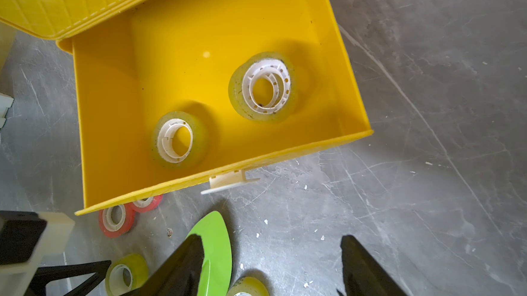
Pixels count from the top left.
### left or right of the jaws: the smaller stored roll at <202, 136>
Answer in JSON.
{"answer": "left"}

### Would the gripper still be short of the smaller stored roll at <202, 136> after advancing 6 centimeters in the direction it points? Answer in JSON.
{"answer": true}

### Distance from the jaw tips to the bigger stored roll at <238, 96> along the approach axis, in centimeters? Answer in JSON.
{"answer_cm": 9.4}

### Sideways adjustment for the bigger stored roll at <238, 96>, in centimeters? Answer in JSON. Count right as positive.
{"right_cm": -2.4}

